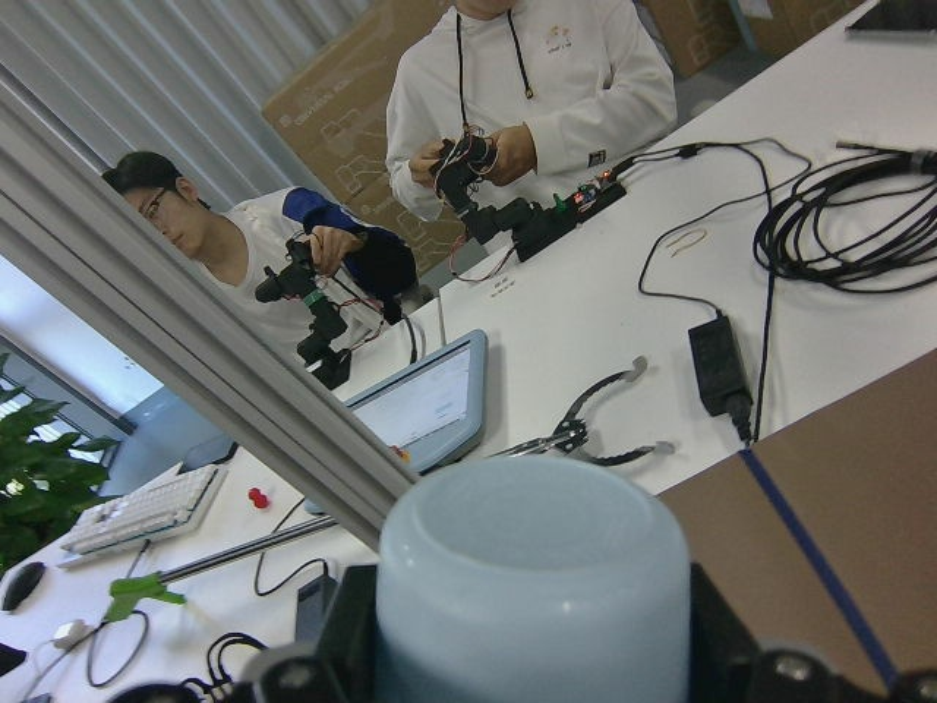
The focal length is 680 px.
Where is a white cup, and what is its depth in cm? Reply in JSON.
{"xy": [535, 571], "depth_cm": 11.0}
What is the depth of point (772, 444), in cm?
52.7
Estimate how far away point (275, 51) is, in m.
2.949
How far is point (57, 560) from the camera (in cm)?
135.4
